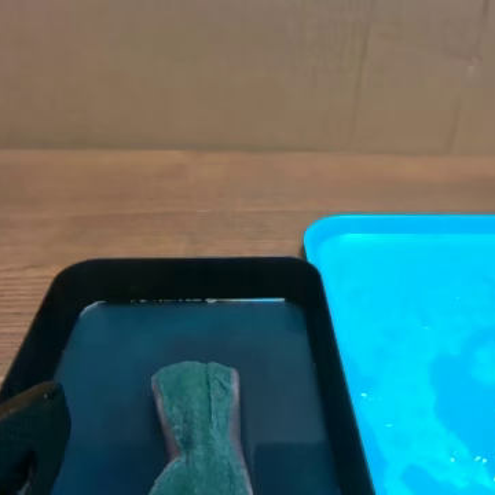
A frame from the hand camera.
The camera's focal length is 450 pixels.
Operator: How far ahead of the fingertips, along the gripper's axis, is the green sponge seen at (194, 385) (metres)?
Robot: 0.121 m
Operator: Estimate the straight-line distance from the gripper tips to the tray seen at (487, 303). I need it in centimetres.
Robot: 31.9 cm
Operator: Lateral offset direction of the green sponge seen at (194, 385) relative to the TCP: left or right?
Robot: Left
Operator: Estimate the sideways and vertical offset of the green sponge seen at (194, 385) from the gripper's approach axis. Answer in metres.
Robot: 0.051 m to the left, then 0.107 m down
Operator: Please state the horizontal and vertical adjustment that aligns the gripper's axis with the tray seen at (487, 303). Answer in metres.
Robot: 0.166 m to the right, then 0.130 m down
